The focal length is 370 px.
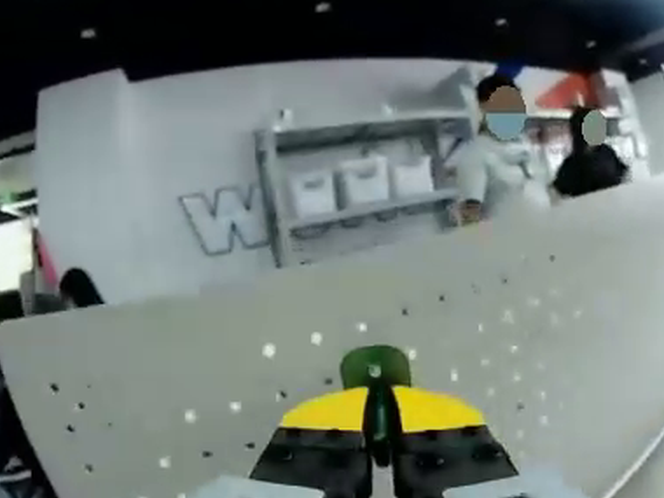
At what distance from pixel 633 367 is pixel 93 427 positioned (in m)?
0.462

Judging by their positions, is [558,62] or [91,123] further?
[558,62]

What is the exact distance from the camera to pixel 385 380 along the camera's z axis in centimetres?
11.8

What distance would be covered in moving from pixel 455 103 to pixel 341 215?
1.298m

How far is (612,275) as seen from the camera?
266 millimetres

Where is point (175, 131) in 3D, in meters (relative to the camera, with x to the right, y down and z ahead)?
(-1.136, -0.801, 2.394)

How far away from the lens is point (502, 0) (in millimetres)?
2217

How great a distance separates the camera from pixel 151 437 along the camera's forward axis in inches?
6.56

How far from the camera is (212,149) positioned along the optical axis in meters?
2.465

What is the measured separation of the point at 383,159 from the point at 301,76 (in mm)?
1018

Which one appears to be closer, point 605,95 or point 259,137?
point 259,137

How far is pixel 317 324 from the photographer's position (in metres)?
0.193

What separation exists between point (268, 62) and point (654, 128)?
4666 millimetres

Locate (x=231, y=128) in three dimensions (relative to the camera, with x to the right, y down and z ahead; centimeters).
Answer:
(-73.4, -84.2, 249.3)

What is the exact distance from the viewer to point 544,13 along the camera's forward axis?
2.355 metres

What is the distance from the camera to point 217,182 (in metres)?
2.480

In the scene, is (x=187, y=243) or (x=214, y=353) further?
(x=187, y=243)

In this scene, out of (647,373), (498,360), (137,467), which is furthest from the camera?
(647,373)

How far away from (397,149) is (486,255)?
2632mm

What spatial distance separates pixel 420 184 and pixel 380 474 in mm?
2273

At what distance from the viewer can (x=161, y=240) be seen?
237.4 cm

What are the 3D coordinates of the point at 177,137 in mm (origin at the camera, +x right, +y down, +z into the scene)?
(-1118, -763, 2399)

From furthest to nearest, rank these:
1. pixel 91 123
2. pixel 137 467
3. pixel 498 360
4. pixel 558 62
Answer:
pixel 558 62 → pixel 91 123 → pixel 498 360 → pixel 137 467
